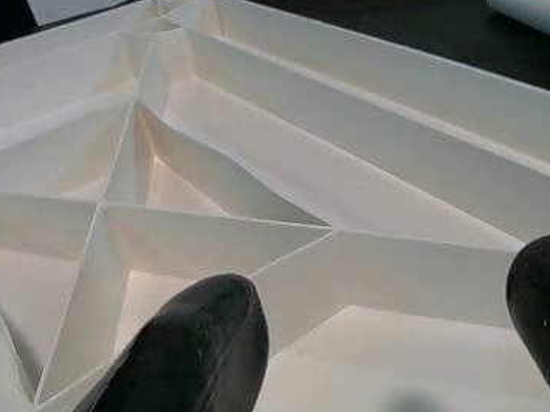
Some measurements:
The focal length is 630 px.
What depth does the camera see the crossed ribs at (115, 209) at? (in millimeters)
251 millimeters
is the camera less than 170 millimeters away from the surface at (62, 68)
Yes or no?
No
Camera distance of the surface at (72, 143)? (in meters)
0.329 meters
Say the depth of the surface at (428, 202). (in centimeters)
25.4 centimeters
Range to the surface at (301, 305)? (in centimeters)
21.0 centimeters
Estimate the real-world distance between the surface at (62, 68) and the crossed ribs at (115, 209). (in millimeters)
197 millimeters
